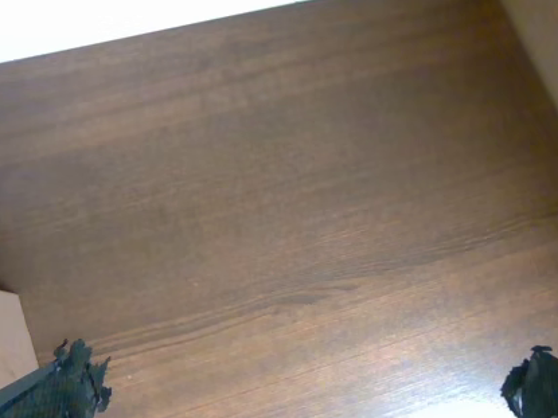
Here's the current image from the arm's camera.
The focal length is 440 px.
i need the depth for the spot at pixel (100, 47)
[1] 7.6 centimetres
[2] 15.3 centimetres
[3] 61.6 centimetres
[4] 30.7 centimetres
3
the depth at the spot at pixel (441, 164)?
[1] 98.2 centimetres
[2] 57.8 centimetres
2
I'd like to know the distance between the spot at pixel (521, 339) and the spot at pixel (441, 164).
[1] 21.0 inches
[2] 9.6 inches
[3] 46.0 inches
2
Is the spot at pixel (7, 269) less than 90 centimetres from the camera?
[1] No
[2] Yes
2
